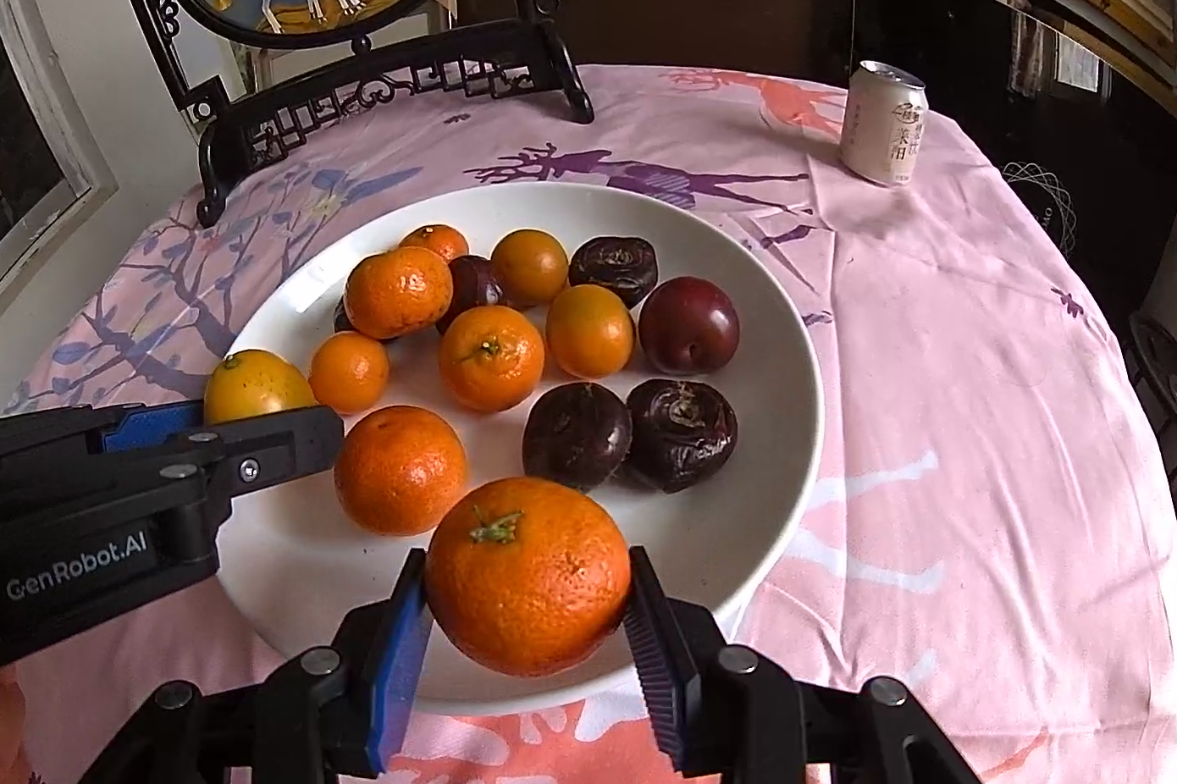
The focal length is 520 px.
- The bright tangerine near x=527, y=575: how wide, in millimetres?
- 42 mm
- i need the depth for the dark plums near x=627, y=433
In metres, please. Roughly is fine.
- 0.16 m
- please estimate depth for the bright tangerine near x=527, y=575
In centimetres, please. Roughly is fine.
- 9 cm
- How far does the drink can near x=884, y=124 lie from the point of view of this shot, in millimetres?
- 258 mm
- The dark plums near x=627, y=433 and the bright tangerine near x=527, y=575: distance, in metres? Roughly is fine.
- 0.08 m
